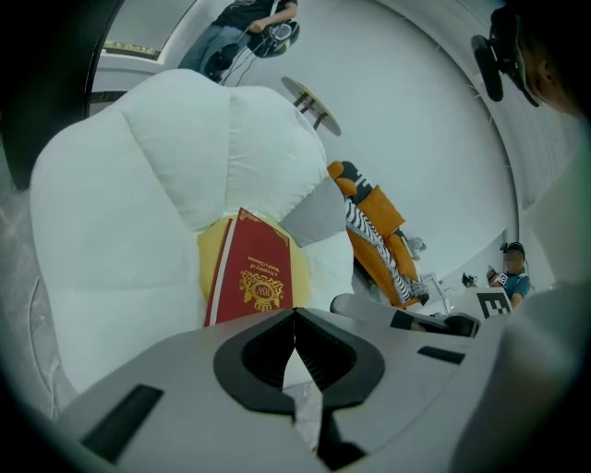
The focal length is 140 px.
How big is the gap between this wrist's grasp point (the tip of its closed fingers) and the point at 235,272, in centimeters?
15.9

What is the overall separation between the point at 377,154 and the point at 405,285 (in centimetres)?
144.0

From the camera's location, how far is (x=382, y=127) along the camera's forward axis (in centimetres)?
110.3

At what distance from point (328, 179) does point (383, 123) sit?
137.1 cm

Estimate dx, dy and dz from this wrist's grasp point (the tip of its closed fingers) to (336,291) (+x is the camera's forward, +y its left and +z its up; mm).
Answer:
(348, -139, -133)

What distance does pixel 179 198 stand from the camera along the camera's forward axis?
202 mm

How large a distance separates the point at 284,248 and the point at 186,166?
27.8 centimetres

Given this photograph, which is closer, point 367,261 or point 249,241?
point 249,241

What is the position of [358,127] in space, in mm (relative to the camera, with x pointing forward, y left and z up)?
(1185, -692, 1197)

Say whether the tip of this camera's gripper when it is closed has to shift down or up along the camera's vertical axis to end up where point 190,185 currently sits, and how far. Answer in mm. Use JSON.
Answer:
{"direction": "up", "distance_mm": 152}

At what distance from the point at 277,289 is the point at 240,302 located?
0.088 meters

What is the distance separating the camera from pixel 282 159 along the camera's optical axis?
0.388 meters

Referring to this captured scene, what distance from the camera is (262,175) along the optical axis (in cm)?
37.3

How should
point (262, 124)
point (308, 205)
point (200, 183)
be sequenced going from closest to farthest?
1. point (200, 183)
2. point (262, 124)
3. point (308, 205)

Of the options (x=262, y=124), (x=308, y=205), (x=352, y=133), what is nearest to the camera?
(x=262, y=124)

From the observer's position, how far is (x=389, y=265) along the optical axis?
1.104 meters

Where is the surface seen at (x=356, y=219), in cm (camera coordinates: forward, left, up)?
(104.7, -49.6, 14.9)

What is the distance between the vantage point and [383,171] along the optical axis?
1.317m

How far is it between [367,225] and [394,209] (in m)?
0.545

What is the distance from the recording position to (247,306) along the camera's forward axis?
0.700 feet

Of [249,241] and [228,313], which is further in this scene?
[249,241]

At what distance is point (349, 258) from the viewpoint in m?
0.576

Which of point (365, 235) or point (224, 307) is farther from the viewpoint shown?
point (365, 235)

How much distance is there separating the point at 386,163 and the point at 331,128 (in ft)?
2.699

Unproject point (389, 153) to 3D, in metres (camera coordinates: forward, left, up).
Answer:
(1.214, -1.037, 0.924)

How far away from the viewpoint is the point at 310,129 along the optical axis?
42.7 cm

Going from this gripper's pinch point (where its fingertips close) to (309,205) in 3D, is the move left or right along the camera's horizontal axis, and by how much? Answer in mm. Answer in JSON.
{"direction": "right", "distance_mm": 52}
